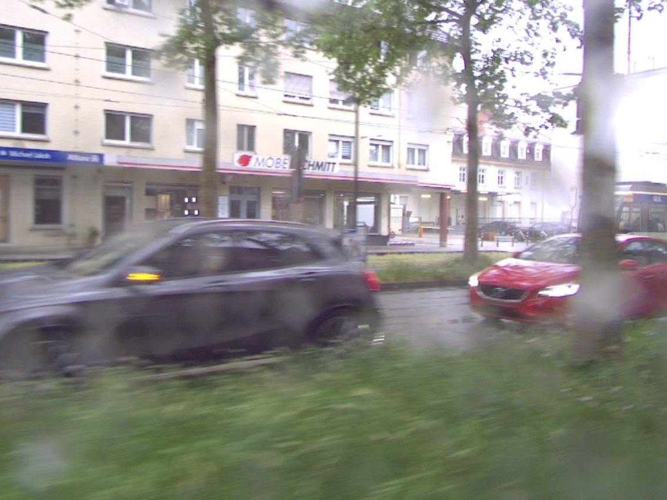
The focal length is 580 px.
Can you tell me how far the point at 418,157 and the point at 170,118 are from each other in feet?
51.5

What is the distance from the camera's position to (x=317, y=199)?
31805 mm

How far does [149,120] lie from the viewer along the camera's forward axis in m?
24.4

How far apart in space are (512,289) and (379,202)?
24.3m

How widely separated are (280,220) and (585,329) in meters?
29.9

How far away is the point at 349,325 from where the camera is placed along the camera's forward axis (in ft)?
18.8

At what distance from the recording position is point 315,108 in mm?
29717

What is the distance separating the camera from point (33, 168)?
2136 cm

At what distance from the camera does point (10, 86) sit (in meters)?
20.7

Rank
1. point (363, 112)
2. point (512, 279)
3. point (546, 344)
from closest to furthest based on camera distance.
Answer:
1. point (546, 344)
2. point (512, 279)
3. point (363, 112)

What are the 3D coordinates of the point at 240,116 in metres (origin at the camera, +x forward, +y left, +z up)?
(27.08, 4.49, 6.15)

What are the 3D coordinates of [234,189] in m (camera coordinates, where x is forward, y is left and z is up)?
(27.20, 4.78, 2.75)

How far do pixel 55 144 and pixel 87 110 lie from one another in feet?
6.35

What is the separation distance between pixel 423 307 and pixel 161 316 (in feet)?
21.0

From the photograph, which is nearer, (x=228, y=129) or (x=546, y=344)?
(x=546, y=344)

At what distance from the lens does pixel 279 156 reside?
27389 millimetres

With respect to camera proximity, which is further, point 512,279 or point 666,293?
point 666,293

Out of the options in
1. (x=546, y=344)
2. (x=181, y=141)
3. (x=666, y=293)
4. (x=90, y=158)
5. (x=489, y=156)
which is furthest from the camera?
(x=489, y=156)

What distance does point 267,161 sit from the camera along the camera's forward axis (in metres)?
27.0

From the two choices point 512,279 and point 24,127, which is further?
point 24,127

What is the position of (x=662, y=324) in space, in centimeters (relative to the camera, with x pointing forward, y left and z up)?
(753, -387, -84)

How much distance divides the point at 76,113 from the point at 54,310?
2109 cm

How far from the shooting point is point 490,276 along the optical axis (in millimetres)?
8857
